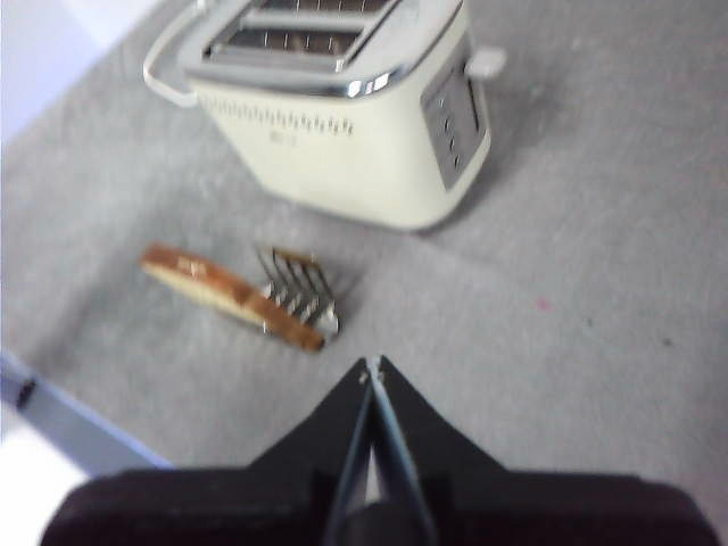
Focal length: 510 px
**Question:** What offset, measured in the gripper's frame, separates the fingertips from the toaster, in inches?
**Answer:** 0.7 left, 2.1 up, 10.8 forward

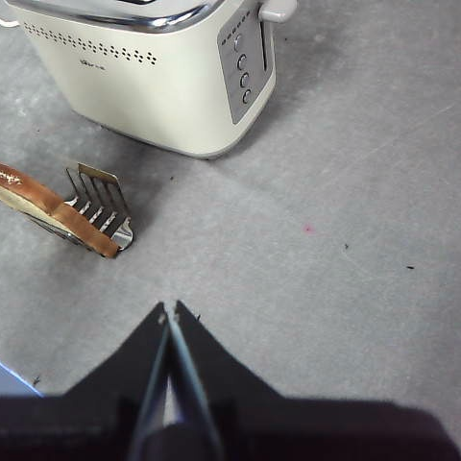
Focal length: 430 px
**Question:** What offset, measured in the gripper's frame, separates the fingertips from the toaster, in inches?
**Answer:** 0.2 right, 2.4 up, 11.2 forward

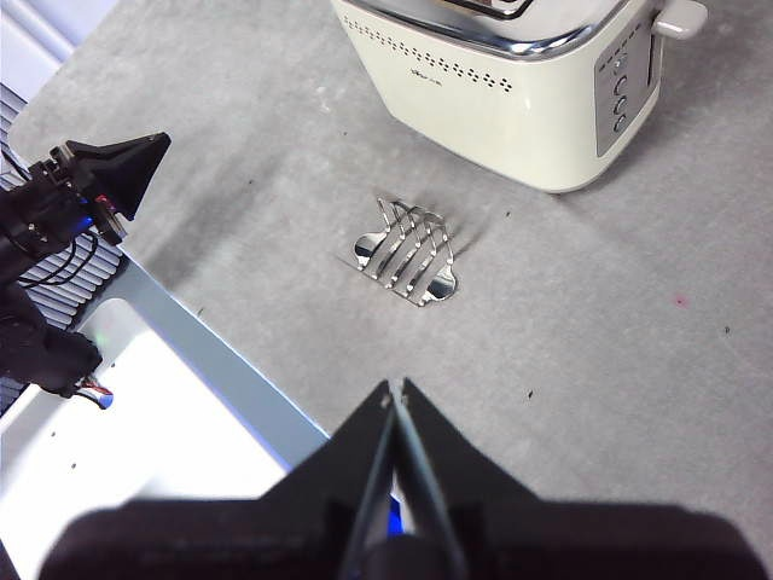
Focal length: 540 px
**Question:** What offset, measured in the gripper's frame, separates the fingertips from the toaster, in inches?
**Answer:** 3.5 right, 2.5 up, 10.6 forward

